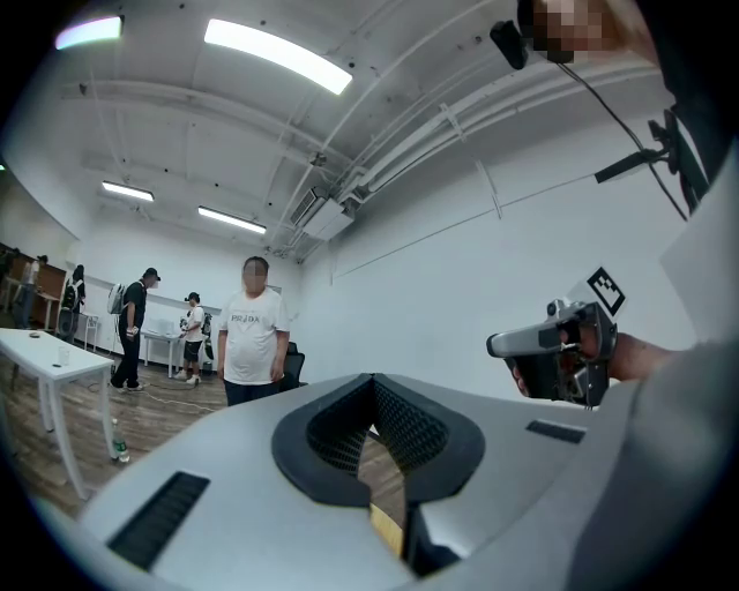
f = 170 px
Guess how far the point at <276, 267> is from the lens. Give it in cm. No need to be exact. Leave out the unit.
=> 405
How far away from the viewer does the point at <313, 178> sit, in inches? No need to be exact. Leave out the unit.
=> 93
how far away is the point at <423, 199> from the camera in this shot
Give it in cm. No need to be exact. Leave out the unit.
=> 180
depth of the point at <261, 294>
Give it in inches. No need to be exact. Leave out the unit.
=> 49
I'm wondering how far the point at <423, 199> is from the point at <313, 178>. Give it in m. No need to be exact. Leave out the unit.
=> 1.74
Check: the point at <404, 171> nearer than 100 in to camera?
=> Yes.
